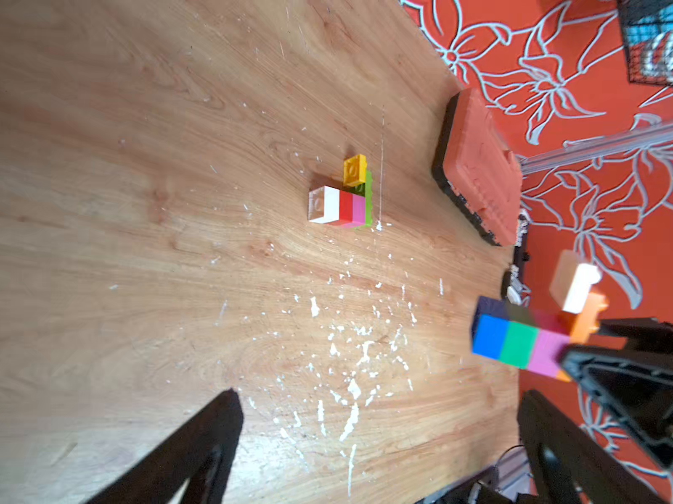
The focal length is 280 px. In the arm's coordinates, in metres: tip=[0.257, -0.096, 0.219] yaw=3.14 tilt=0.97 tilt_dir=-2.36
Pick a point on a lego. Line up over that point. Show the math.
Lego: at (324, 198)
Spot straight below the gripper: (204, 337)
Offset right in the picture ≈ 0.093 m
Offset up in the picture ≈ 0.125 m
Picture right, in the arm's axes = (cos(yaw), sin(yaw)) = (cos(3.14), sin(3.14)) = (-1.000, 0.002)
Picture up, in the arm's axes = (-sin(yaw), cos(yaw)) = (-0.002, -1.000)
Move = offset right × picture right + offset up × picture up = 0.093 × (-1.000, 0.002) + 0.125 × (-0.002, -1.000) = (-0.093, -0.125) m
New position = tip + move = (0.257, -0.096) + (-0.093, -0.125) = (0.164, -0.221) m
Length of the move = √((-0.093)² + (-0.125)²) = 0.156 m
Lined up before the move (within 0.02 m)? 0.156 ≥ 0.02, so no
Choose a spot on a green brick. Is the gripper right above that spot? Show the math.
Green brick: at (521, 334)
Spot straight below the gripper: (204, 337)
Offset right in the picture ≈ 0.151 m
Offset up in the picture ≈ 0.005 m
Picture right, in the arm's axes = (cos(yaw), sin(yaw)) = (cos(3.14), sin(3.14)) = (-1.000, 0.002)
Picture up, in the arm's axes = (-sin(yaw), cos(yaw)) = (-0.002, -1.000)
Move = offset right × picture right + offset up × picture up = 0.151 × (-1.000, 0.002) + 0.005 × (-0.002, -1.000) = (-0.151, -0.005) m
New position = tip + move = (0.257, -0.096) + (-0.151, -0.005) = (0.106, -0.101) m
Length of the move = √((-0.151)² + (-0.005)²) = 0.151 m
Lined up (within 0.02 m)? 0.151 ≥ 0.02, so no
